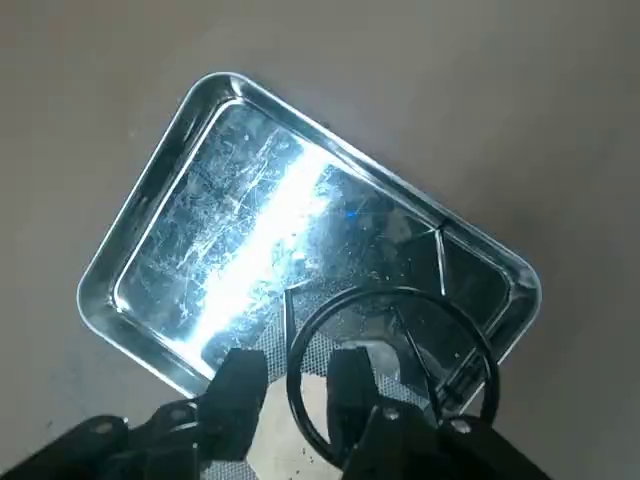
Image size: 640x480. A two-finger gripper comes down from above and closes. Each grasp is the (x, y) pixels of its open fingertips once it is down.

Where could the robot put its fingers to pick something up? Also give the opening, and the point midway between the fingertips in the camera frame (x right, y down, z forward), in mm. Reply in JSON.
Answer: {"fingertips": [[300, 159], [340, 110]], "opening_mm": 42, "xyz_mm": [-2, -73, 259]}

